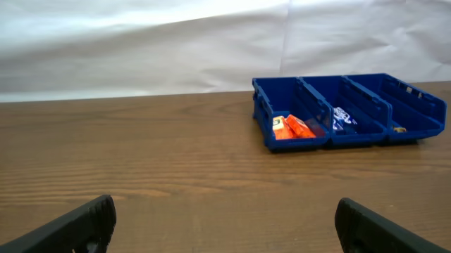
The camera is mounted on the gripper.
Does the TCP fall short of the blue three-compartment tray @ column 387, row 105 after 18 cm along its heading? True or false? True.
Work out how far left or right the blue three-compartment tray is from the claw. Use cm. Leave out the unit. Count right as positive. +25.1
